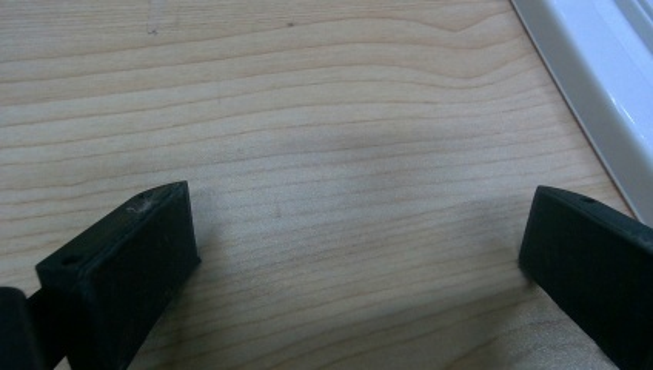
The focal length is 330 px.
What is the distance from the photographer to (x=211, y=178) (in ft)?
0.34

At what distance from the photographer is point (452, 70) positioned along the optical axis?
125mm

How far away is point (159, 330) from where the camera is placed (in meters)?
0.09

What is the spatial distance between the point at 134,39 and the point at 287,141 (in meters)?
0.08

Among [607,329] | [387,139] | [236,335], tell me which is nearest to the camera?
[607,329]

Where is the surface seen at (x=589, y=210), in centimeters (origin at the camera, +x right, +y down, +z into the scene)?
(5.5, 0.5, 6.9)

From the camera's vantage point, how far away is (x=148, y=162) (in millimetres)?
107

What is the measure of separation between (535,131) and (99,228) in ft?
0.42

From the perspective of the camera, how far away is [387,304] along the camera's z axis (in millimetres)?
91

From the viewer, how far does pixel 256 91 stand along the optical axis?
11.9cm

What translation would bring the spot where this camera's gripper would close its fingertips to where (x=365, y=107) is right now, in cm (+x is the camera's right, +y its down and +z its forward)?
(0.4, -3.4, 0.5)

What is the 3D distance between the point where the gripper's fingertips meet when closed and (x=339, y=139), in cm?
2.2

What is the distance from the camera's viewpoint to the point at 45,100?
0.381 feet

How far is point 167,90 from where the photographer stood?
119 mm

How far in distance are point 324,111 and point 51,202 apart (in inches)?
3.55

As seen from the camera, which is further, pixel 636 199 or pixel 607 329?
pixel 636 199

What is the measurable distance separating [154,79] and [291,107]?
0.170ft

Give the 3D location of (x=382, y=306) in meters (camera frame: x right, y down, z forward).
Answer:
(0.016, 0.033, 0.090)

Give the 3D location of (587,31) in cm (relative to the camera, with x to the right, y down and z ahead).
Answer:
(9.4, -5.5, 11.9)

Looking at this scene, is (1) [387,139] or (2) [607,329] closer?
(2) [607,329]

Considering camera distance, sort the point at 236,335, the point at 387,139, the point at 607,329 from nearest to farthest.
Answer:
the point at 607,329 < the point at 236,335 < the point at 387,139

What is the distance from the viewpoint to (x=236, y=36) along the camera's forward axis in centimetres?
13.0

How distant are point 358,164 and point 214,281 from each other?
55 mm

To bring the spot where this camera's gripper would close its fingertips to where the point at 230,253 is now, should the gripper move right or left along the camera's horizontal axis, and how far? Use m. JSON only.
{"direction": "left", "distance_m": 0.038}

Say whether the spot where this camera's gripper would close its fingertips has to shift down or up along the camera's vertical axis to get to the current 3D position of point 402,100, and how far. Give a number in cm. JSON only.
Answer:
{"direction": "up", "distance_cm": 3.6}

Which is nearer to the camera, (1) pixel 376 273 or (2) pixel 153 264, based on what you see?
(2) pixel 153 264

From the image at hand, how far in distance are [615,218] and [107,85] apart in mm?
153
